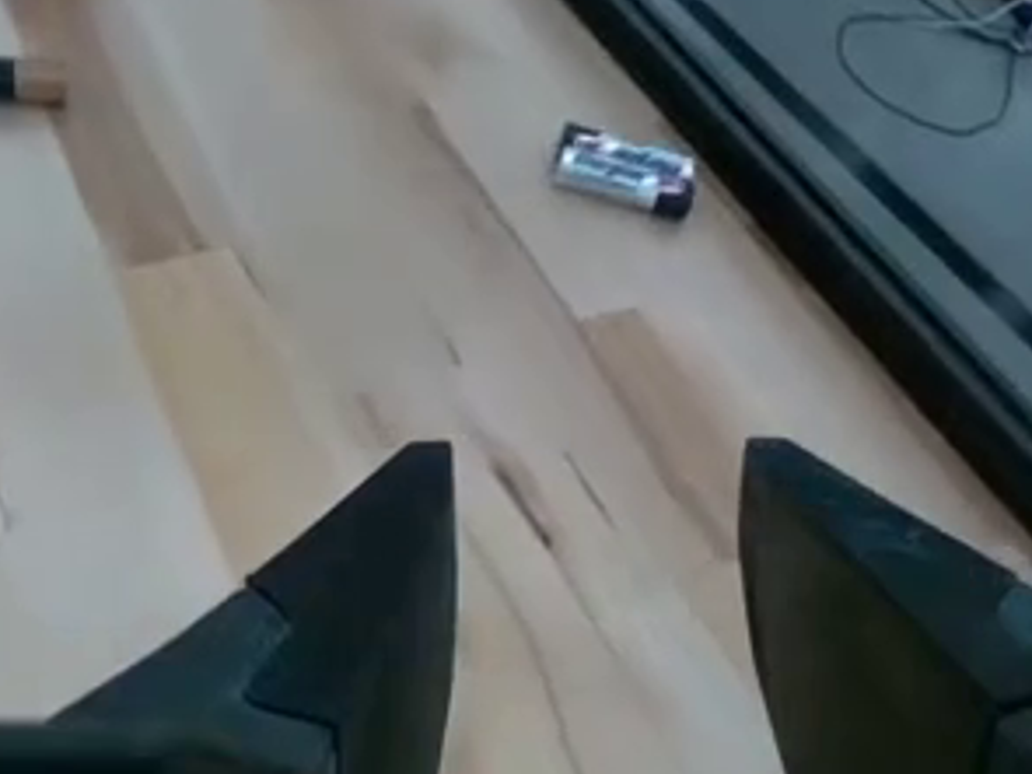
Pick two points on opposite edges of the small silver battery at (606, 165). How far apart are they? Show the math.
Actual span ≈ 5.1 cm
Endpoints: (558, 150), (695, 194)
Span in the image = sqrt((695 - 558)^2 + (194 - 150)^2) = 144 px
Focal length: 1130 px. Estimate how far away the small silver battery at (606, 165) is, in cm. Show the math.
Distance from the camera = focal length * actual span / span in the image = 1130 * 5.1 / 144 = 40.0 cm
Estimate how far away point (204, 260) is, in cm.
34.0
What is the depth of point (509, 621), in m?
0.279
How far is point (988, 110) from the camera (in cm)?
230.6
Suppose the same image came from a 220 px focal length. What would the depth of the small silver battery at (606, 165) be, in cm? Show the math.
Distance from the camera = focal length * actual span / span in the image = 220 * 5.1 / 144 = 7.8 cm
